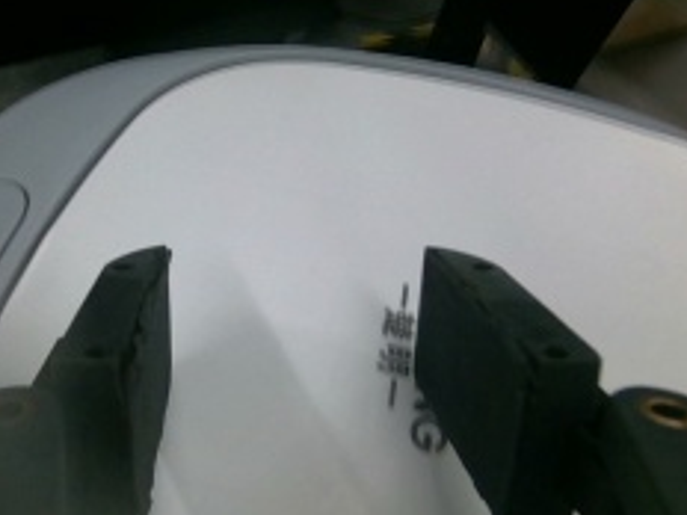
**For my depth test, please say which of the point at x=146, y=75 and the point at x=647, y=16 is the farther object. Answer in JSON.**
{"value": "point at x=647, y=16"}

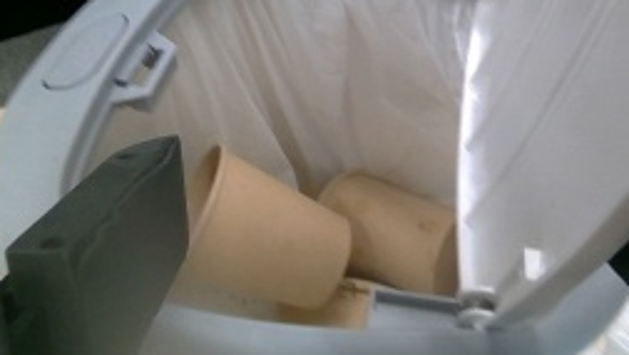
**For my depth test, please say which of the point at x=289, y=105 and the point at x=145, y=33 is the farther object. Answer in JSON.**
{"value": "point at x=289, y=105"}

